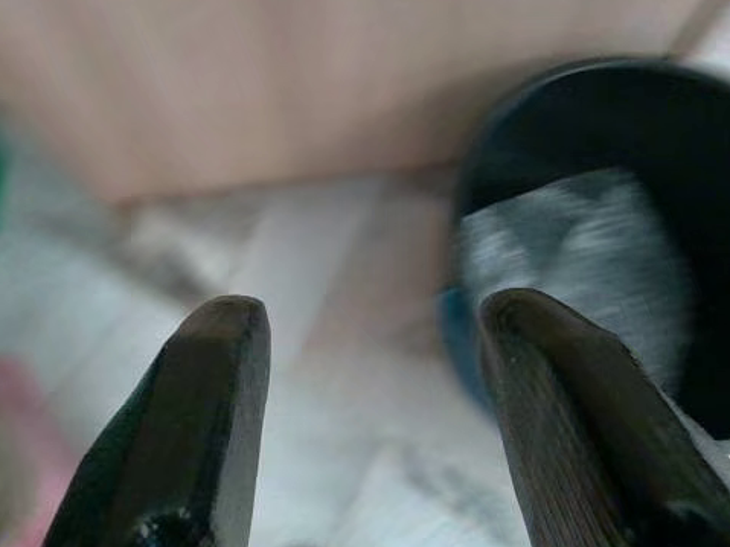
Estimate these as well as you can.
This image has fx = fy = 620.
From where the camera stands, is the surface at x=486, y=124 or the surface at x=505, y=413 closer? the surface at x=505, y=413
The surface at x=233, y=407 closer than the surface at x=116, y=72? yep
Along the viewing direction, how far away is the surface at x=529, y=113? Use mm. ~465 millimeters
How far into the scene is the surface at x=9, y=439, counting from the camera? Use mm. ~473 millimeters
